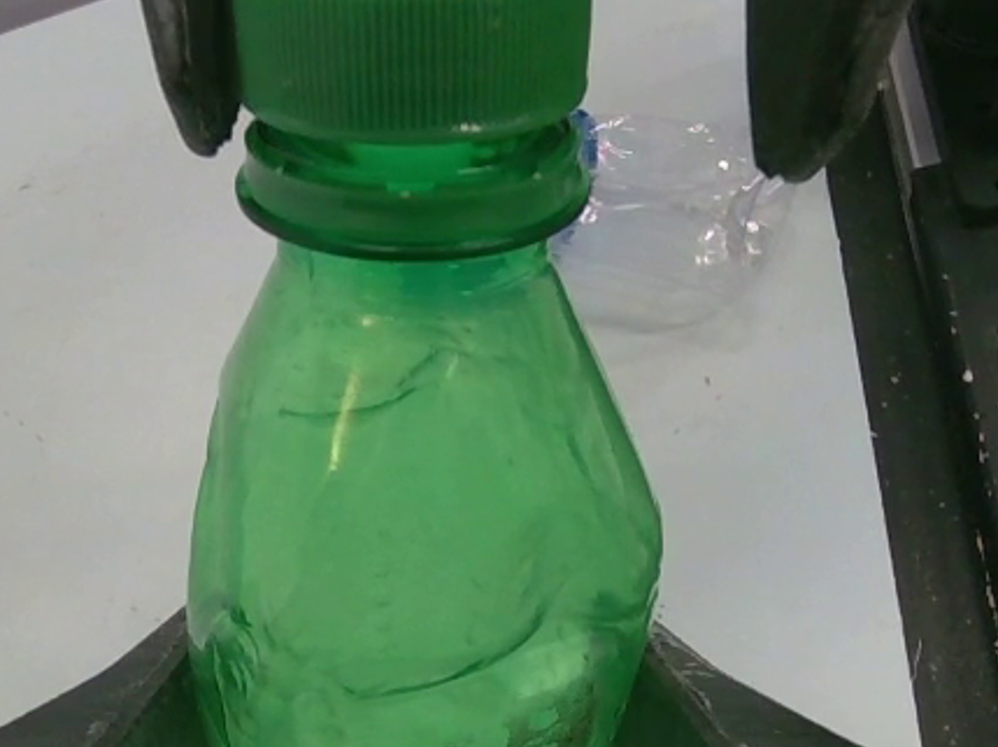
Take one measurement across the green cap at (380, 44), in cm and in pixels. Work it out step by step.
Actual span ≈ 2.9 cm
Opposite edges: (238, 44), (587, 44)
Apparent span = 587 - 238 = 349 px
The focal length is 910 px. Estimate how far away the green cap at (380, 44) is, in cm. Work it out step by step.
Distance from the camera = focal length × actual span / apparent span = 910 × 2.9 / 349 = 7.6 cm
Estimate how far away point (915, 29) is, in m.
0.39
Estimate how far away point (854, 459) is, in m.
0.33
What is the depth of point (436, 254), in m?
0.08
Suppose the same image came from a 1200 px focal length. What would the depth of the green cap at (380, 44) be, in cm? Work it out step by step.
Distance from the camera = focal length × actual span / apparent span = 1200 × 2.9 / 349 = 10.0 cm
